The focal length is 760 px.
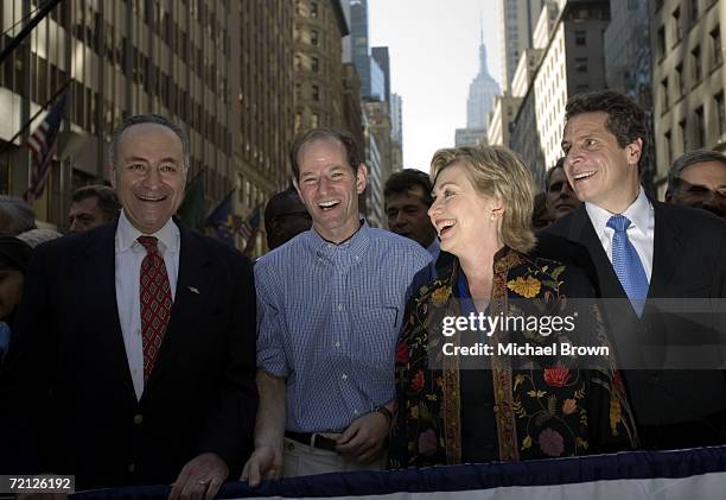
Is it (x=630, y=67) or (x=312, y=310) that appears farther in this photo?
(x=630, y=67)

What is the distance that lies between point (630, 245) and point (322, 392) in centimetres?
164

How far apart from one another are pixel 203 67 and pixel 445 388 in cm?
4609

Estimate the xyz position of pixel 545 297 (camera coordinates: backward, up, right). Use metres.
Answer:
(-3.03, -0.19, 0.72)

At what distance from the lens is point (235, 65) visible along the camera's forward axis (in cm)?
5469

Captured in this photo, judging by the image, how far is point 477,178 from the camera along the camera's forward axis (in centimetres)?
329

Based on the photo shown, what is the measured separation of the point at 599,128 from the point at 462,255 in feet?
3.70

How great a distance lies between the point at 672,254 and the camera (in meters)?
3.54

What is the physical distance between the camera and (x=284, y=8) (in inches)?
3012

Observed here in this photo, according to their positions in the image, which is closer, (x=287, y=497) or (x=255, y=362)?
(x=287, y=497)

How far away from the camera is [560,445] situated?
2.83 meters

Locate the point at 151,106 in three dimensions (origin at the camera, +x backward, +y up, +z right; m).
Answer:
(-36.25, 6.84, -10.09)

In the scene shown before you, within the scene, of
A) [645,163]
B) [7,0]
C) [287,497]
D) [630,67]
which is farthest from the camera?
[630,67]

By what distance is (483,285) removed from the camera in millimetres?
3279

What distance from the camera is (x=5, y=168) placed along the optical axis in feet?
75.7

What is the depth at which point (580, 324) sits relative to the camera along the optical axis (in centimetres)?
293

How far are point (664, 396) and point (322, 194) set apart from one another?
180 centimetres

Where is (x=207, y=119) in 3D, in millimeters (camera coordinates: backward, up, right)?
(-46375, 7958, -9513)

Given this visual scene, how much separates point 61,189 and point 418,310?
25.8 metres

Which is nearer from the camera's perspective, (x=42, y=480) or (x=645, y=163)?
(x=42, y=480)

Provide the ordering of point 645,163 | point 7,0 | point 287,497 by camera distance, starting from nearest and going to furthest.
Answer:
1. point 287,497
2. point 645,163
3. point 7,0

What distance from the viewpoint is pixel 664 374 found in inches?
132

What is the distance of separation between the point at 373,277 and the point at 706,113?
32985 mm
